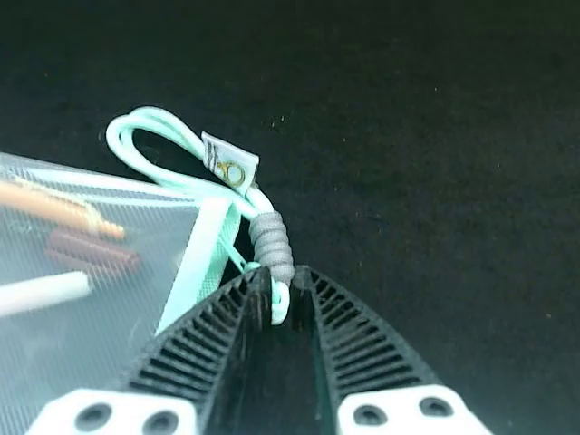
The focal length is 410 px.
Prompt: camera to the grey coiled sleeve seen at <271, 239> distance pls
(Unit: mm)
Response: Roughly 165 millimeters.

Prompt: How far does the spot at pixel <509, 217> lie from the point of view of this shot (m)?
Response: 0.196 meters.

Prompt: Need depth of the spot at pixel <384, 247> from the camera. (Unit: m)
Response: The depth is 0.189 meters.

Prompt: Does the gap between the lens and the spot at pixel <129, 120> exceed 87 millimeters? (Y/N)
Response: Y

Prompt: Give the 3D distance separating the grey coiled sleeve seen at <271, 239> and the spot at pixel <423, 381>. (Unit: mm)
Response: About 91 millimeters.

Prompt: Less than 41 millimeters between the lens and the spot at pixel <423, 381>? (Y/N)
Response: N

